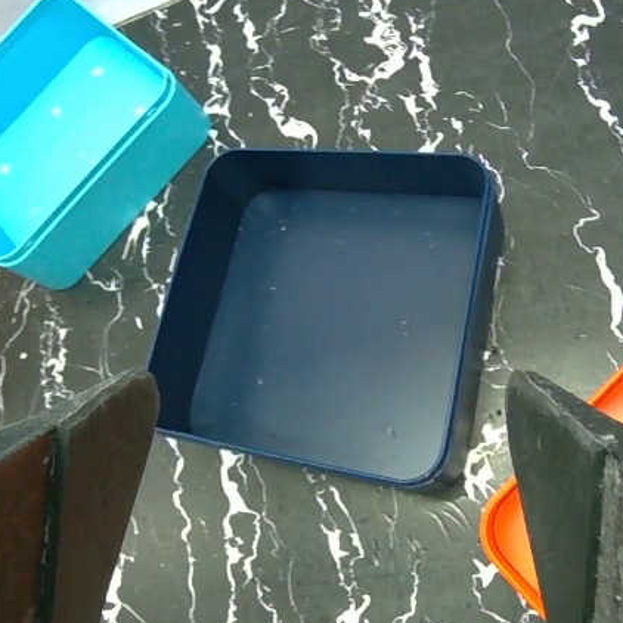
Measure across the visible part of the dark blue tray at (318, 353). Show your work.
Real size ≈ 19.1 cm
Edge pixels: (300, 463), (349, 152)
Size in pixels = √((349 − 300)² + (463 − 152)²) = 315 px
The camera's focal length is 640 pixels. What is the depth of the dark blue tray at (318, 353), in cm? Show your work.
Distance = focal length × real size ÷ size in pixels = 640 × 19.1 ÷ 315 = 38.8 cm
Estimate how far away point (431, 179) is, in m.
0.40
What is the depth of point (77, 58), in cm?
56.7
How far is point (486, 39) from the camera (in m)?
0.44
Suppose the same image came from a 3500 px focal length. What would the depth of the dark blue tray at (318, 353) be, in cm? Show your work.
Distance = focal length × real size ÷ size in pixels = 3500 × 19.1 ÷ 315 = 212.2 cm
